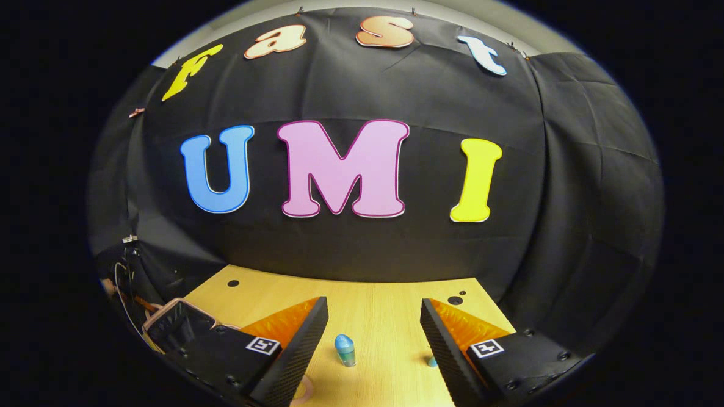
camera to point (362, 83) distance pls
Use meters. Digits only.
0.461

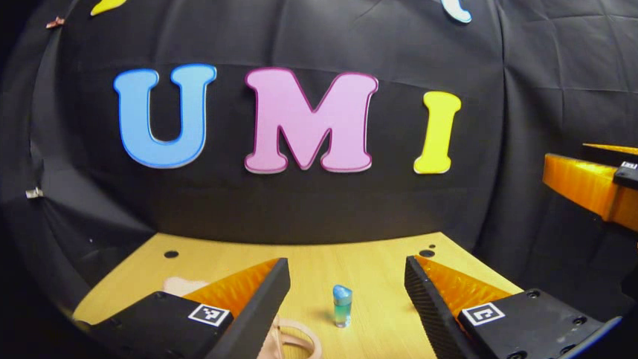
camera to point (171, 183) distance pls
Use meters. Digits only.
0.662

